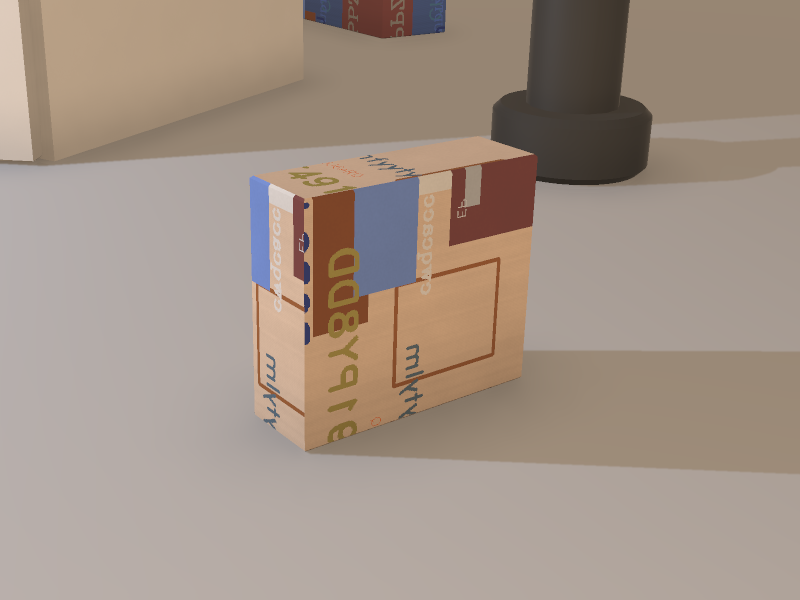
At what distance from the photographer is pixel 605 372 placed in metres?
0.406

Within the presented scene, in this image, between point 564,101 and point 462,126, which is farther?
point 462,126

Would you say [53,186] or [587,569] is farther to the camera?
[53,186]

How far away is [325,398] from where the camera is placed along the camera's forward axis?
13.63 inches

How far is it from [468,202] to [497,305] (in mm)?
41

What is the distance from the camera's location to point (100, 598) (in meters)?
0.281

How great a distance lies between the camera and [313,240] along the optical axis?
0.324 meters

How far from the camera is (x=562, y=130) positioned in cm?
60.5

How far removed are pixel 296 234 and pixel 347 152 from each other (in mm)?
349

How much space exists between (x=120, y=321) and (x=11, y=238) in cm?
11.2

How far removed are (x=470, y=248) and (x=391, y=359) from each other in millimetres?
43

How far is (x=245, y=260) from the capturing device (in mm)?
499

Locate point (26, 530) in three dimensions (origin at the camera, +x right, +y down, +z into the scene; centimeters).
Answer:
(-9.9, 6.1, 30.7)

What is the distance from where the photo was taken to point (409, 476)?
337 millimetres

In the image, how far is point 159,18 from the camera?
0.691 m

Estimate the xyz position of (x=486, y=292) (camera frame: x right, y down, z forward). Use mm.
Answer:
(28, -2, 375)

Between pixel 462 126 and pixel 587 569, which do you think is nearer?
pixel 587 569
